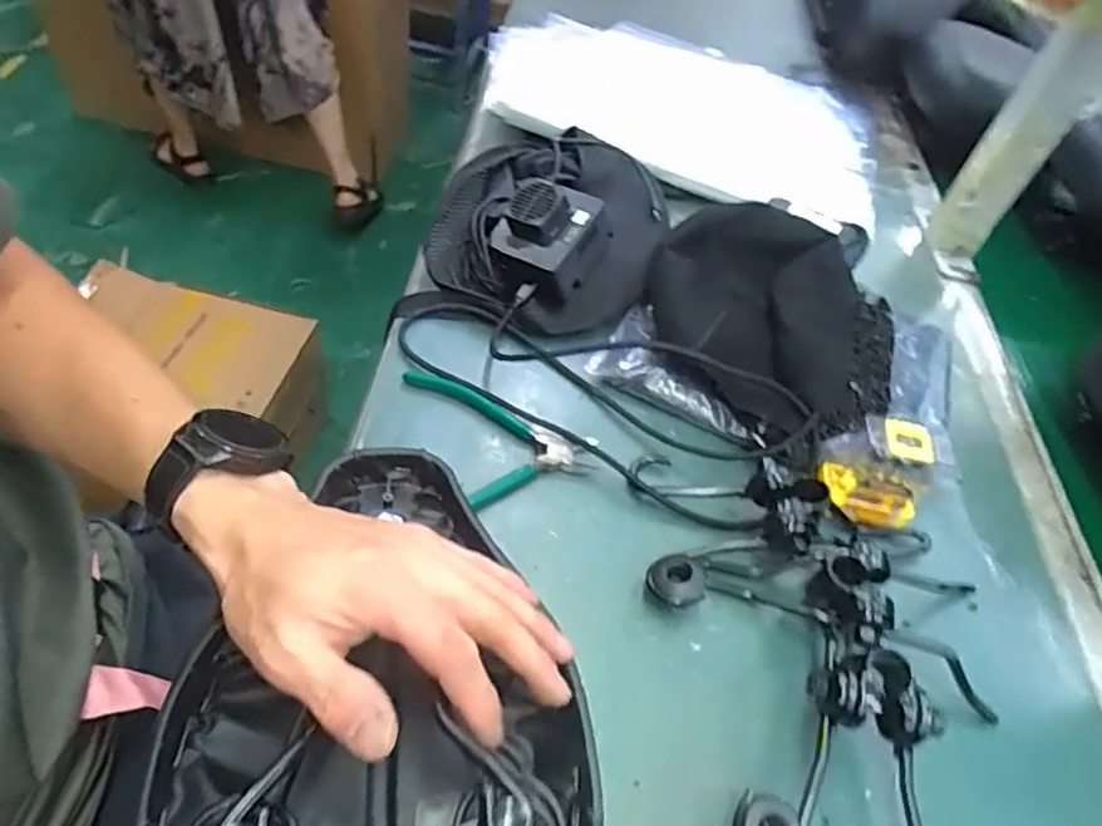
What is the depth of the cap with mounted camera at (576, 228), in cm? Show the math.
Endpoints: (447, 181), (647, 276)
Actual span ~ 19.3 cm
Span in the image = sqrt((647 - 447)**2 + (276 - 181)**2) = 221 px
Focal length ~ 720 px
Distance = focal length * actual span / span in the image = 720 * 19.3 / 221 = 62.9 cm
